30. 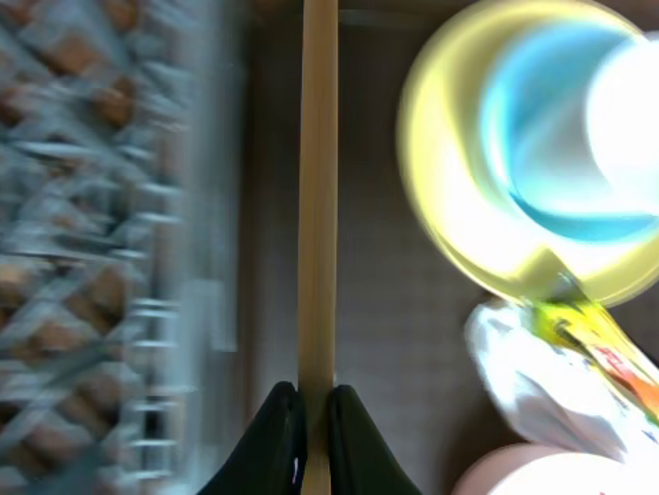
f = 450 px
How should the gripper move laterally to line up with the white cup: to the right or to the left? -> right
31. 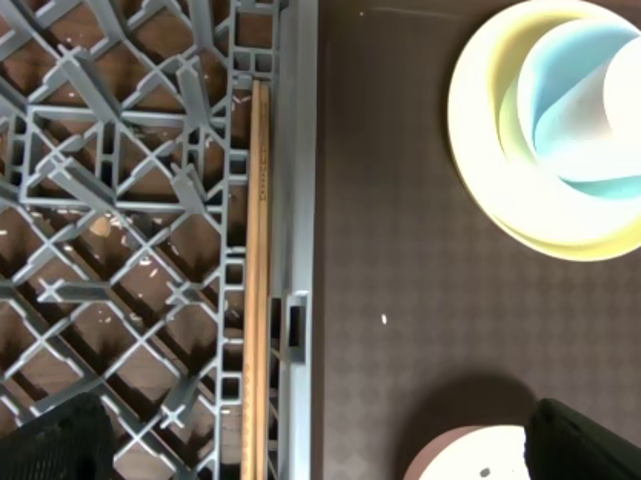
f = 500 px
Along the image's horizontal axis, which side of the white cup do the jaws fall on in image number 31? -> left
